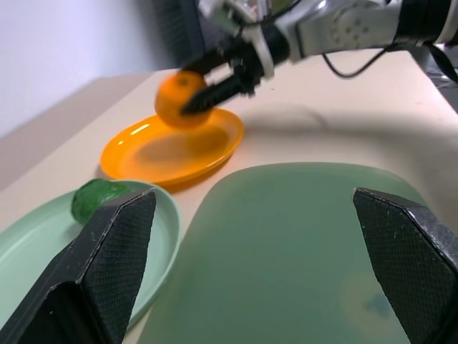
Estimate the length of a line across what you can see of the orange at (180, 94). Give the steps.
Real span ≈ 6.8 cm
Endpoints: (177, 73), (185, 128)
Span in the image = √((185 − 177)² + (128 − 73)²) = 56 px
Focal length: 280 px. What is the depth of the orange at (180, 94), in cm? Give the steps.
Depth = focal length × real span / span in the image = 280 × 6.8 / 56 = 34.0 cm
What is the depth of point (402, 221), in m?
0.072
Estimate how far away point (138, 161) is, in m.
0.383
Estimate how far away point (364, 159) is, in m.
0.295
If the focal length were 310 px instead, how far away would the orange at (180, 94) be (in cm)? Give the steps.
Depth = focal length × real span / span in the image = 310 × 6.8 / 56 = 37.6 cm
